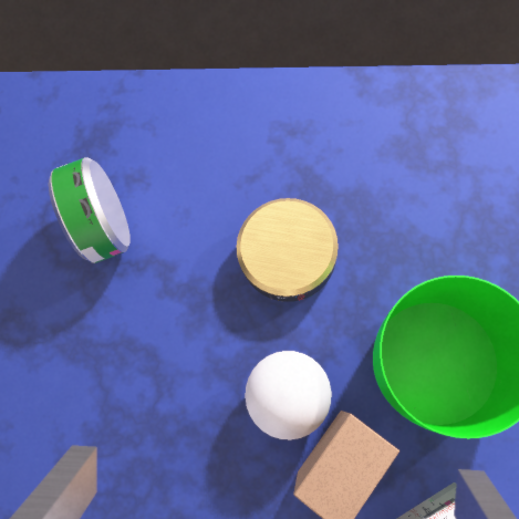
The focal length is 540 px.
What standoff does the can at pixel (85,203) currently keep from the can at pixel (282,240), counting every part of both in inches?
3.7 inches
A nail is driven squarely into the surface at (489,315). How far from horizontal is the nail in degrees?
4 deg
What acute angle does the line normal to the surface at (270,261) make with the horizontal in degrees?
90 deg
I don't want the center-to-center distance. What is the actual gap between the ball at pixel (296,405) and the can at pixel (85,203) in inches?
5.8 inches
